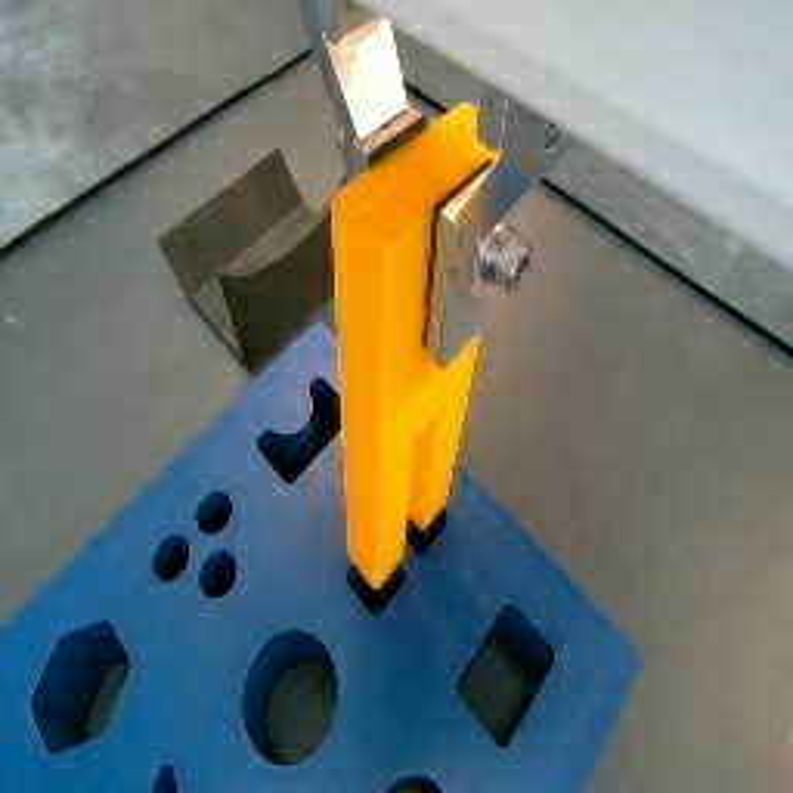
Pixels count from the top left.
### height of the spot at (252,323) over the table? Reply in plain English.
Its height is 0.031 m.

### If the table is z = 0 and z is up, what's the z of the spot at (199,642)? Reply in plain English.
It's 0.050 m up.

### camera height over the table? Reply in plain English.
It's 0.286 m up.

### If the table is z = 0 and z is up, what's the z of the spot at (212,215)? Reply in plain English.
It's 0.033 m up.

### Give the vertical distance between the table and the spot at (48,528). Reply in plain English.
It's 0.000 m up.

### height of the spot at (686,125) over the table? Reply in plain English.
It's 0.250 m up.

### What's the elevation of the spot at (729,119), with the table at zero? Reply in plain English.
It's 0.252 m up.

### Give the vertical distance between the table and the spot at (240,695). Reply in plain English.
Its height is 0.050 m.

